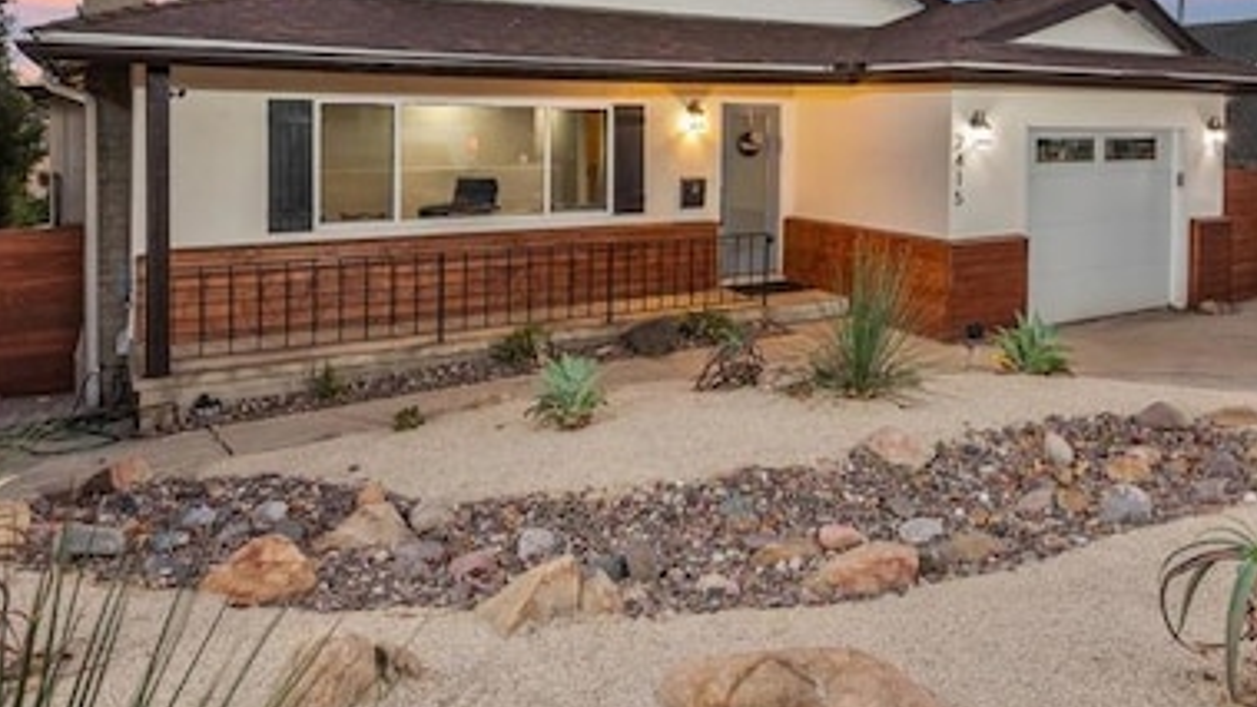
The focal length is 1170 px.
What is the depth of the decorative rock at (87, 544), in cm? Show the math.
Edges: (55, 542), (128, 539)
True size ≈ 36.4 cm
Size in the image = √((128 - 55)² + (542 - 539)²) = 73 px
Depth = focal length · true size / size in the image = 1170 · 36.4 / 73 = 583.4 cm
